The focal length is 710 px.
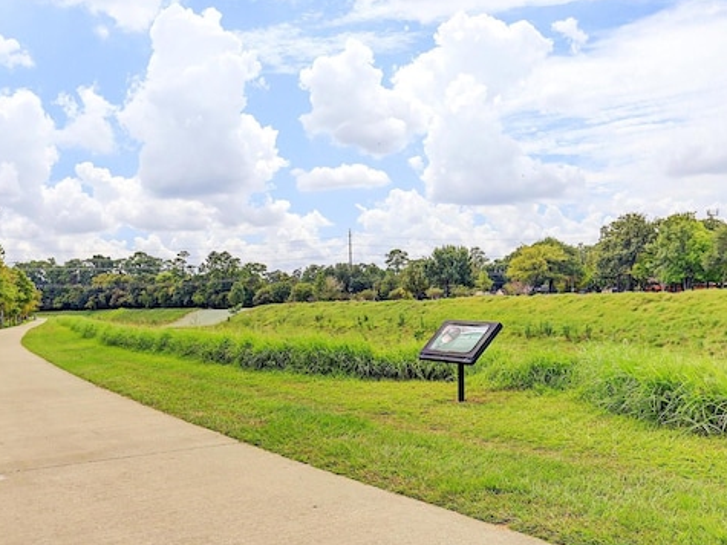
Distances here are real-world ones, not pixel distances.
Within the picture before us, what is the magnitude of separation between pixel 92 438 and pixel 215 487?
2.96m

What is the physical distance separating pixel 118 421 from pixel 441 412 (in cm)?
424

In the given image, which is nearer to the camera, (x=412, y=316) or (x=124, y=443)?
(x=124, y=443)

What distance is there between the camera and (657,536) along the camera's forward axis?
4340 mm

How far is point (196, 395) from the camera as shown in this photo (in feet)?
37.0

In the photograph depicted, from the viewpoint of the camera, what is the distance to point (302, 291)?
67.1m

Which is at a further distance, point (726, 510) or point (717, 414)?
point (717, 414)

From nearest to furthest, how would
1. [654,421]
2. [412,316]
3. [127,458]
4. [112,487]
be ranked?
[112,487], [127,458], [654,421], [412,316]

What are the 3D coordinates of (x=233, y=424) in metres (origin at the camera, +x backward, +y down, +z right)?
(-8.64, 1.87, -1.59)

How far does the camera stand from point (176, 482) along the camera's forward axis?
602 centimetres

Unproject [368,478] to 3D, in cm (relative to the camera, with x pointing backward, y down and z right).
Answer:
(-601, 174, 4)

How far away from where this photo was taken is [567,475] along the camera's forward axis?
588 centimetres

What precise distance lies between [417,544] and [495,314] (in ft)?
119

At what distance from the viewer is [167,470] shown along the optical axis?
6.48 meters

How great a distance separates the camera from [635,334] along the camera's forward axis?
95.4ft

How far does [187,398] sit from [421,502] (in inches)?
259

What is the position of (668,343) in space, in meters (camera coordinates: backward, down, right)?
(-25.25, 2.48, 10.51)

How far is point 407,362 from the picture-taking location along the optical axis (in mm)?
12837

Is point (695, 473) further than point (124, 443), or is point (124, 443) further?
point (124, 443)

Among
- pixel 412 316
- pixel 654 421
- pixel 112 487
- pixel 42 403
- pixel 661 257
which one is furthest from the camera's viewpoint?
pixel 661 257

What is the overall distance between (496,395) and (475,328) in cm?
104

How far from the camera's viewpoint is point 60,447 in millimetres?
7655

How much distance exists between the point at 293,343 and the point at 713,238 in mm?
55536
